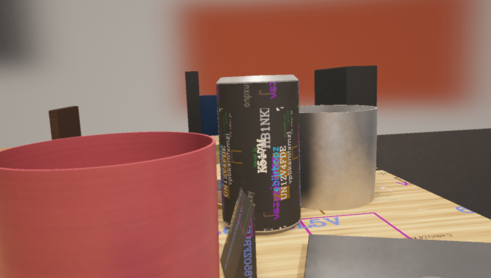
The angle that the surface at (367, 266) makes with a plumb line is 90 degrees.
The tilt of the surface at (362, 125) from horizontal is 90 degrees.
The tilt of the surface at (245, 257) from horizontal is 90 degrees.
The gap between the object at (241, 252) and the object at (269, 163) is 3.4 cm.
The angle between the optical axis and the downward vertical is 81 degrees.
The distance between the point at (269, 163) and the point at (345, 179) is 9.3 cm.
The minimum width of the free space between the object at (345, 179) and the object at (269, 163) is 1.4 cm.
